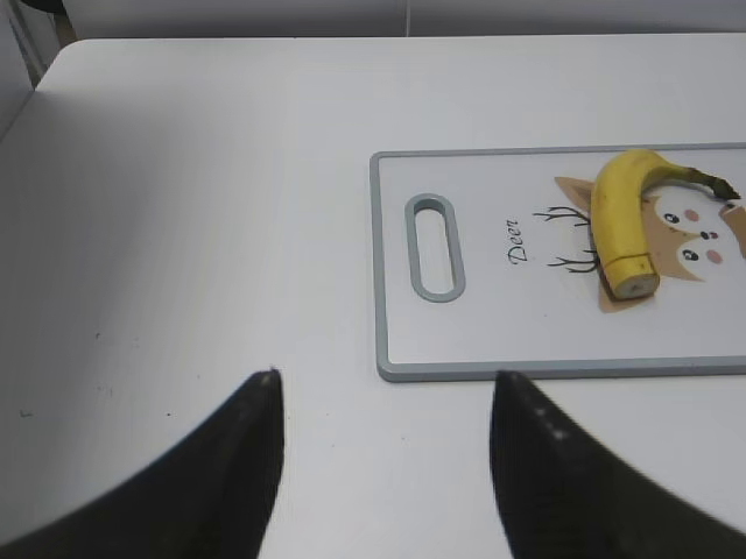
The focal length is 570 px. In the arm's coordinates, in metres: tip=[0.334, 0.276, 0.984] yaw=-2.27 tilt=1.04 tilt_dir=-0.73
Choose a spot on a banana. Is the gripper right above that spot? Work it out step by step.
Banana: at (633, 171)
Going straight down, the gripper lands: below the picture
Gap right in the picture ≈ 0.208 m
Gap up in the picture ≈ 0.291 m
Picture right, in the arm's axes = (cos(yaw), sin(yaw)) = (cos(-2.27), sin(-2.27)) = (-0.644, -0.765)
Picture up, in the arm's axes = (-sin(yaw), cos(yaw)) = (0.765, -0.644)
Move = gap right × picture right + gap up × picture up = 0.208 × (-0.644, -0.765) + 0.291 × (0.765, -0.644) = (0.089, -0.347) m
Target = tip + move = (0.334, 0.276) + (0.089, -0.347) = (0.423, -0.071) m
Length of the move = √(0.089² + (-0.347)²) = 0.358 m
Lined up (within 0.02 m)? 0.358 ≥ 0.02, so no
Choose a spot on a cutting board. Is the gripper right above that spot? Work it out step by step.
Cutting board: at (525, 303)
Going straight down, the gripper lands: below the picture
Gap right in the picture ≈ 0.115 m
Gap up in the picture ≈ 0.186 m
Picture right, in the arm's axes = (cos(yaw), sin(yaw)) = (cos(-2.27), sin(-2.27)) = (-0.644, -0.765)
Picture up, in the arm's axes = (-sin(yaw), cos(yaw)) = (0.765, -0.644)
Move = gap right × picture right + gap up × picture up = 0.115 × (-0.644, -0.765) + 0.186 × (0.765, -0.644) = (0.068, -0.208) m
Target = tip + move = (0.334, 0.276) + (0.068, -0.208) = (0.402, 0.068) m
Length of the move = √(0.068² + (-0.208)²) = 0.219 m
Lined up (within 0.02 m)? 0.219 ≥ 0.02, so no
